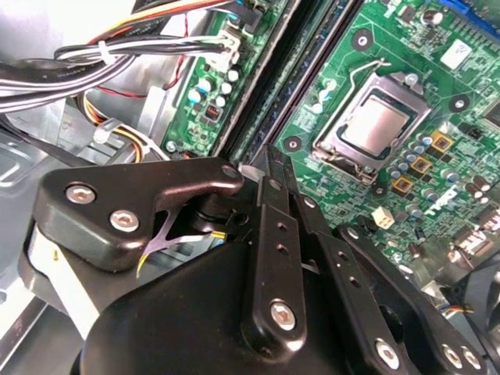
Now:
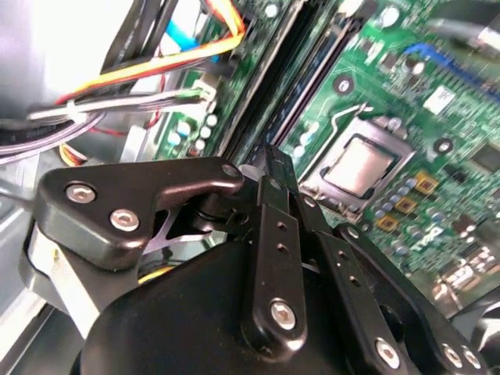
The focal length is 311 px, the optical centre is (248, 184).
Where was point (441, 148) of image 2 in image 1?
[457, 104]
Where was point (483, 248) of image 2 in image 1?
[497, 211]
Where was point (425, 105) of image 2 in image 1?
[442, 60]
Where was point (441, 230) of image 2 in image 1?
[454, 193]
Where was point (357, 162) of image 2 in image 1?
[374, 120]
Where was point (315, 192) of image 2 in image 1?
[331, 153]
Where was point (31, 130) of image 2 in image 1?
[62, 70]
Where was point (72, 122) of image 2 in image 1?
[103, 63]
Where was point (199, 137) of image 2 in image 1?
[220, 94]
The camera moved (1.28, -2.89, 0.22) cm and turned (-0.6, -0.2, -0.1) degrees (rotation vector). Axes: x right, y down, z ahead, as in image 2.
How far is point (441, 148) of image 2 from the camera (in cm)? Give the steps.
In image 1: (457, 104)
Lens distortion: small
Without the rotation = (457, 104) rotated by (0.6, 0.2, 0.1) degrees = (459, 101)
Disparity in y = 101 - 148 = -47 px
Pixels from centre = 101 - 184 = -83 px
Depth = (focal length * move down - pixels from centre * move ahead) / disparity = (311 * (-2.89) - (-83) * 0.22) / (-47) = (-898.79 - (-18.26)) / (-47) = -880.53 / (-47) = 18.7 cm
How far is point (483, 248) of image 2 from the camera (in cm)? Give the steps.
In image 1: (497, 211)
Lens distortion: small
Without the rotation = (497, 211) rotated by (0.6, 0.2, 0.1) degrees = (499, 208)
Disparity in y = 208 - 248 = -40 px
Pixels from centre = 208 - 184 = 24 px
Depth = (focal length * move down - pixels from centre * move ahead) / disparity = (311 * (-2.89) - 24 * 0.22) / (-40) = (-898.79 - 5.28) / (-40) = -904.07 / (-40) = 22.6 cm
